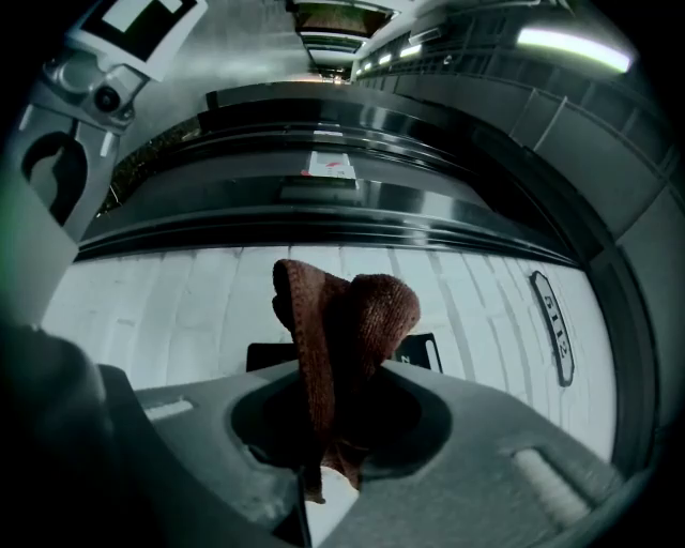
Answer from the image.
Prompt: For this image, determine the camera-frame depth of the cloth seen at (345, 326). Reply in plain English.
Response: It's 8.0 cm away.

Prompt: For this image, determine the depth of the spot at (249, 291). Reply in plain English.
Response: It's 15.5 cm away.

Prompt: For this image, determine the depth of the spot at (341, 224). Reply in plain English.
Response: It's 18.6 cm away.

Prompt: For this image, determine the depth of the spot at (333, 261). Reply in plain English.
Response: It's 18.8 cm away.

